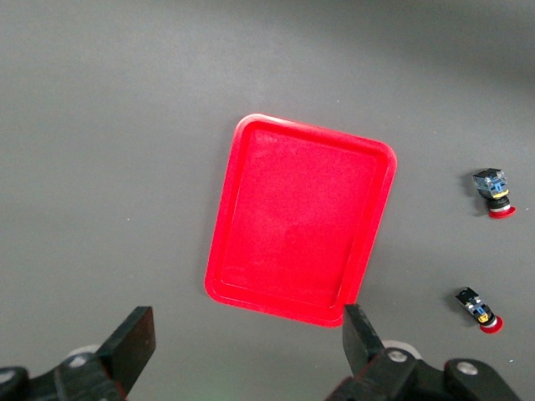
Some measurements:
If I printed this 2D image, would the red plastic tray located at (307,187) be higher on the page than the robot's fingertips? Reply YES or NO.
YES
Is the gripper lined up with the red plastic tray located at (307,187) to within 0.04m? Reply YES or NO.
NO
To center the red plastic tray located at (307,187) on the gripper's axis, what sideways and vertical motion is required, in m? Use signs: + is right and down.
(0.073, -0.056)
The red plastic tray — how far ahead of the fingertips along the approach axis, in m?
0.397
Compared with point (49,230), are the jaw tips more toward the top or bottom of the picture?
bottom
